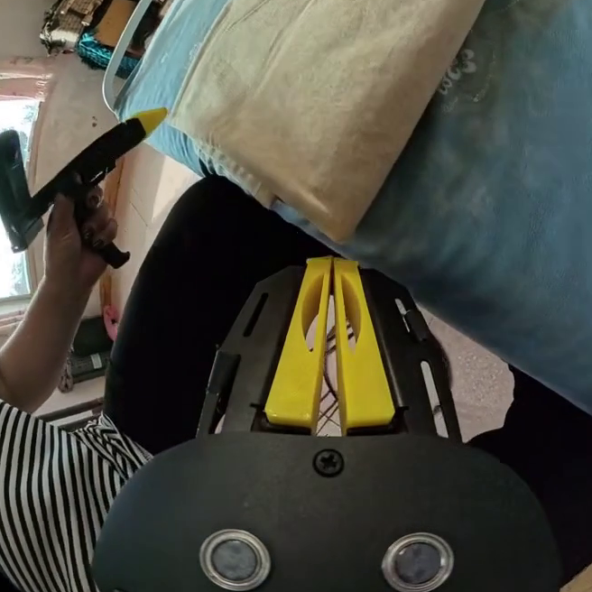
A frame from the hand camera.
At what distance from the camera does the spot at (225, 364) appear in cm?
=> 7.7
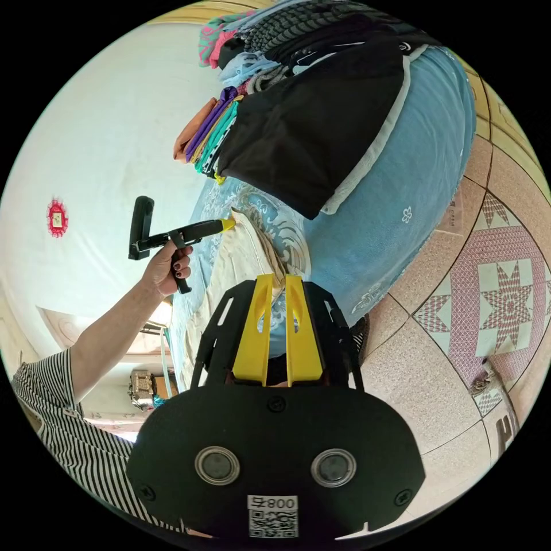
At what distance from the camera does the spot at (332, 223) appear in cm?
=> 19.5
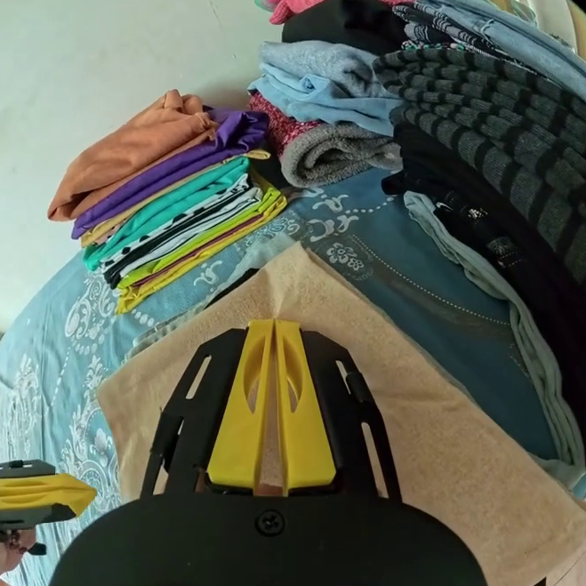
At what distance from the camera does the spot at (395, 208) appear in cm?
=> 37.5
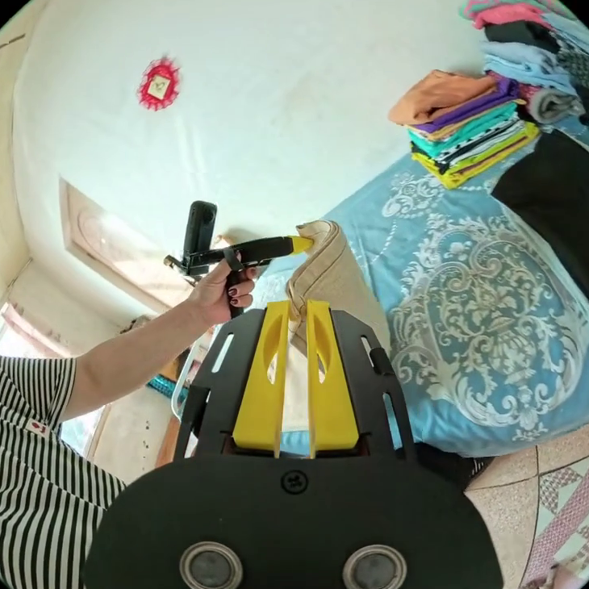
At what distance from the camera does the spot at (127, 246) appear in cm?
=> 159.3
